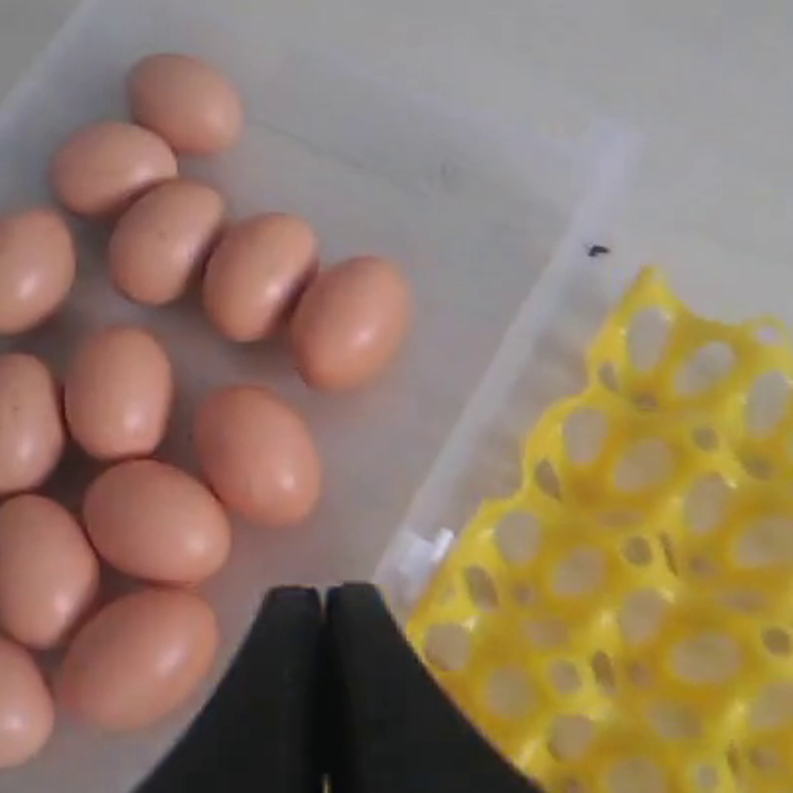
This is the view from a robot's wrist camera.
- Could you tell me the width of the egg?
- about 4.2 centimetres
- How far is the egg from me, looking through this camera?
- about 34.8 centimetres
- How far are the egg seen at x=257, y=456 and the tray seen at x=746, y=606 from each other?
- about 17.3 centimetres
- Need depth of the box from the camera.
- about 40.4 centimetres
